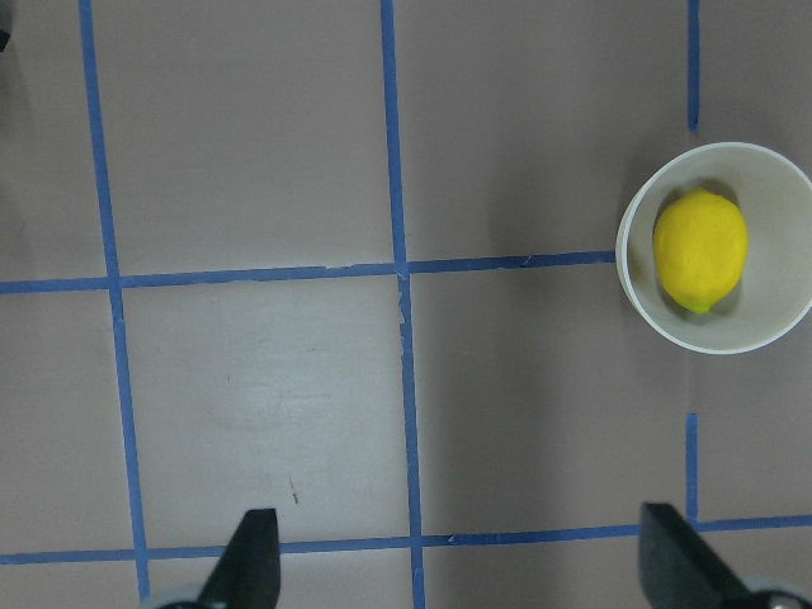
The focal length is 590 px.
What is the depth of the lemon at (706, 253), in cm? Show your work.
True span ≈ 7.5 cm
Opposite edges: (664, 211), (736, 284)
Apparent span = √((736 − 664)² + (284 − 211)²) = 103 px
Depth = focal length × true span / apparent span = 590 × 7.5 / 103 = 43.0 cm
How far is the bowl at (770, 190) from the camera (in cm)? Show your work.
True span ≈ 14.8 cm
Opposite edges: (713, 144), (713, 353)
Apparent span = 353 − 144 = 209 px
Depth = focal length × true span / apparent span = 590 × 14.8 / 209 = 41.8 cm
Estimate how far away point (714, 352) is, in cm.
42.2
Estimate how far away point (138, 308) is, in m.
0.491
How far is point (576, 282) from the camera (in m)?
0.489
